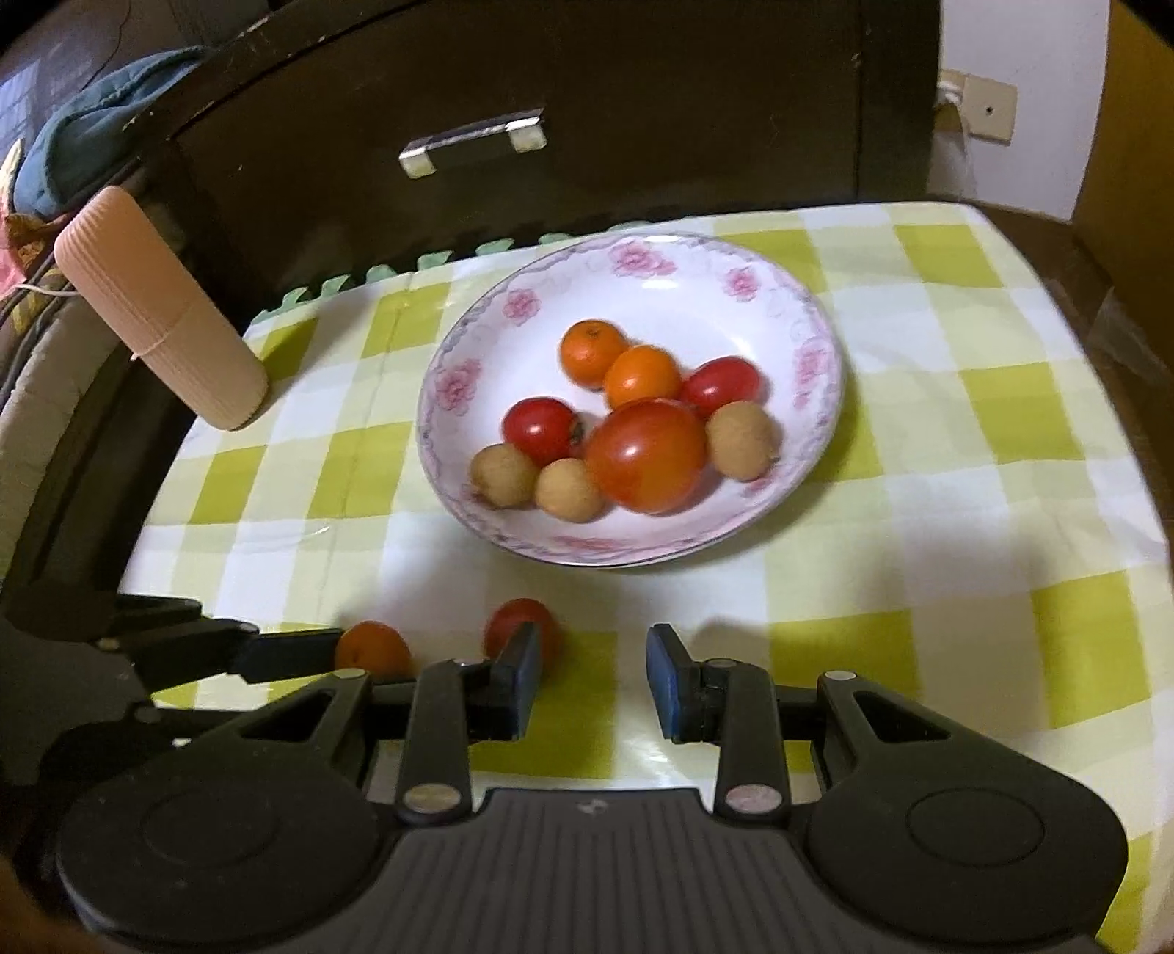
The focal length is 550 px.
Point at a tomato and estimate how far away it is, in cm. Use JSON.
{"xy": [646, 455], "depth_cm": 18.5}
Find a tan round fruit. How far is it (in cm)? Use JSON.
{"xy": [743, 435], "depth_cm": 18.7}
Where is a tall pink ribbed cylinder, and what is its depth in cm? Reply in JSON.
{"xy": [210, 376], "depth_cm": 26.8}
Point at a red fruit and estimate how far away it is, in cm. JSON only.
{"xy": [544, 428], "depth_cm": 21.3}
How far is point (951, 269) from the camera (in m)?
0.233
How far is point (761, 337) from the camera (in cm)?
23.0
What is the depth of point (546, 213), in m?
0.311
